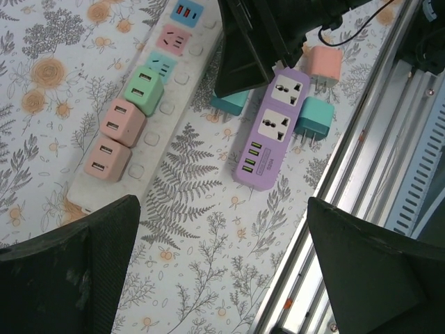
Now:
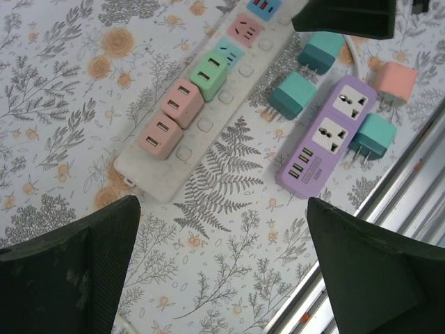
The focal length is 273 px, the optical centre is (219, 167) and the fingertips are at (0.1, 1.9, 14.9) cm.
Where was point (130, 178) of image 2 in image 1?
[87, 207]
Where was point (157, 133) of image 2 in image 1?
[102, 157]
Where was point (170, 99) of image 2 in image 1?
[109, 120]
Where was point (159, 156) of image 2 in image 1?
[110, 179]
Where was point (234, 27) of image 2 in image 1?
[162, 38]
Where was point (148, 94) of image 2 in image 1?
[90, 119]
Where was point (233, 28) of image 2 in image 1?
[161, 40]
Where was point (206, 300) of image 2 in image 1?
[189, 311]
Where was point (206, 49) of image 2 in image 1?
[137, 65]
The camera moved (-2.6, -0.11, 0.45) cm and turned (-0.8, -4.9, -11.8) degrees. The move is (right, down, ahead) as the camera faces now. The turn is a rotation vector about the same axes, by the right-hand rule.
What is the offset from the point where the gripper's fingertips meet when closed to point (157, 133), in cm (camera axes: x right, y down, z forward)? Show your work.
Match in image 1: (102, 157)
Lens distortion: small
Corrected for the turn = (102, 157) rotated by (0.8, 4.9, 11.8) degrees = (133, 133)
Parallax in x = 133 - 157 = -24 px
Pixels from centre = 133 - 219 = -86 px
Depth = (focal length * move right - pixels from centre * move ahead) / parallax = (273 * (-2.6) - (-86) * 0.45) / (-24) = (-709.8 - (-38.7)) / (-24) = -671.1 / (-24) = 28.0 cm
Right of the camera = (x - centre x) * depth / focal length = (157 - 219) * 28.0 / 273 = -6.4 cm
Down from the camera = (y - centre y) * depth / focal length = (133 - 167) * 28.0 / 273 = -3.5 cm
Offset = (right, down, depth) - fingertips = (-6.4, -3.5, 28.0) - (0.1, 1.9, 14.9) = (-6.5, -5.4, 13.1) cm
Would closing now pinch that exact spot? no
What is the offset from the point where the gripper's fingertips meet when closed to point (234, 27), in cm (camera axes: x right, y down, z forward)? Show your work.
Match in image 1: (162, 38)
Lens distortion: small
Corrected for the turn = (162, 38) rotated by (0.8, 4.9, 11.8) degrees = (213, 28)
Parallax in x = 213 - 234 = -21 px
Pixels from centre = 213 - 219 = -6 px
Depth = (focal length * move right - pixels from centre * move ahead) / parallax = (273 * (-2.6) - (-6) * 0.45) / (-21) = (-709.8 - (-2.7)) / (-21) = -707.1 / (-21) = 33.7 cm
Right of the camera = (x - centre x) * depth / focal length = (234 - 219) * 33.7 / 273 = 1.9 cm
Down from the camera = (y - centre y) * depth / focal length = (27 - 167) * 33.7 / 273 = -17.3 cm
Offset = (right, down, depth) - fingertips = (1.9, -17.3, 33.7) - (0.1, 1.9, 14.9) = (1.8, -19.2, 18.8) cm
Would closing now pinch that exact spot? no
